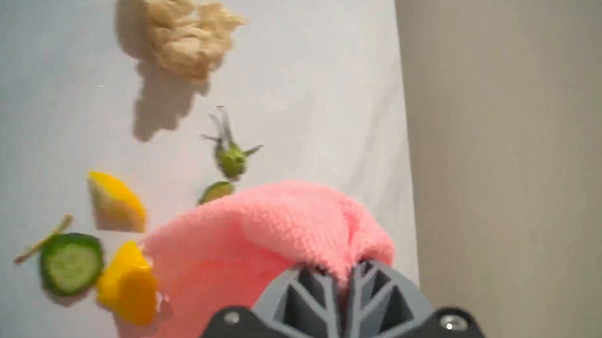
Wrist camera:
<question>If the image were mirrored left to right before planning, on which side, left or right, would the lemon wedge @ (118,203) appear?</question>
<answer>right</answer>
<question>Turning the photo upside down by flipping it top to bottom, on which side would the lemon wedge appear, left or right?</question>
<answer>left</answer>
